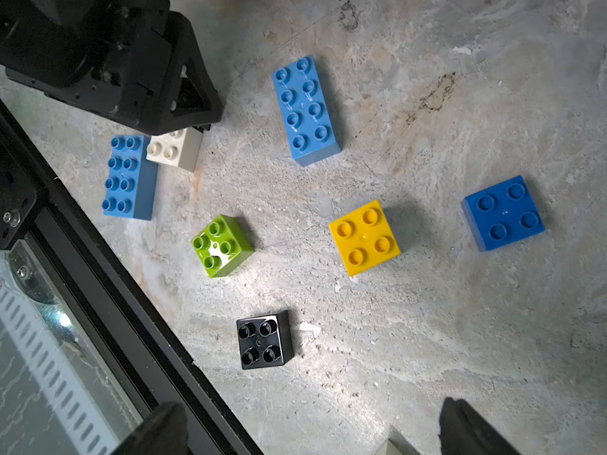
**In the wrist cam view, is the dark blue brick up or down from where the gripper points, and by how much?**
up 1.6 centimetres

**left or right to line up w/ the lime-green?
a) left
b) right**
a

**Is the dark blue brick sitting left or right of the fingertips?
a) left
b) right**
b

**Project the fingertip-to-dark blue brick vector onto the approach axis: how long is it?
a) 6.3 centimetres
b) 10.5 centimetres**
b

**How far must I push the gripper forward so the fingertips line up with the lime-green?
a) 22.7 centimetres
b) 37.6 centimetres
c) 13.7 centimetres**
c

